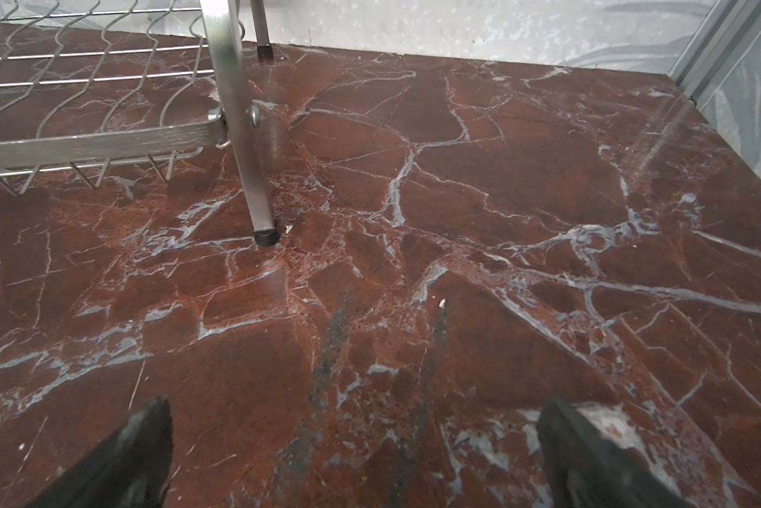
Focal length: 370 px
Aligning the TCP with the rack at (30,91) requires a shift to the left.
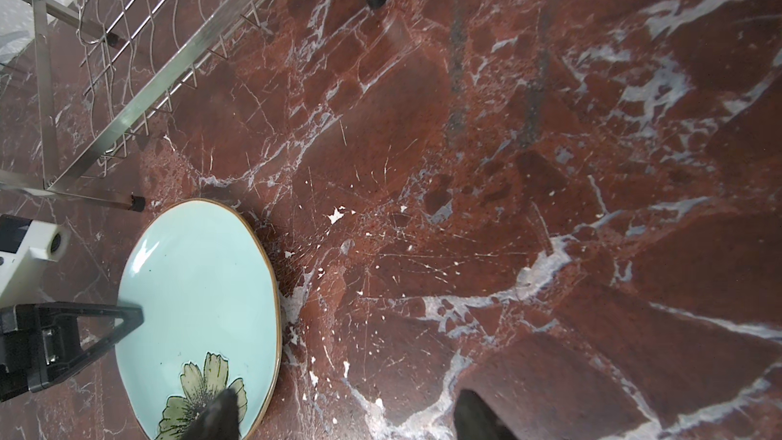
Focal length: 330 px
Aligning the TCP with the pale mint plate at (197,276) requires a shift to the left.
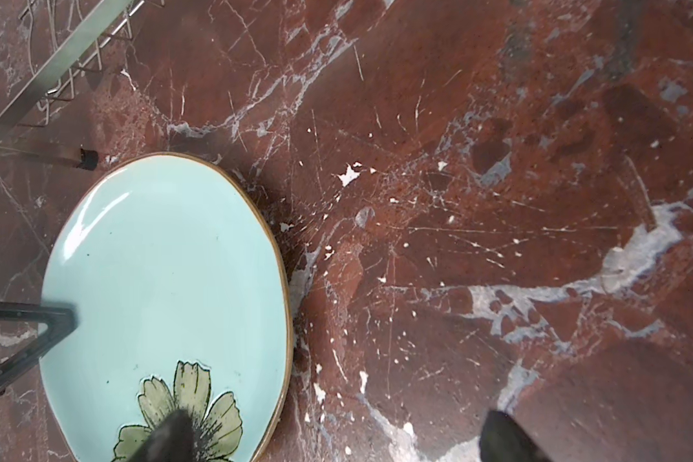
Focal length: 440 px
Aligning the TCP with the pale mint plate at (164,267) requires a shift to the left.
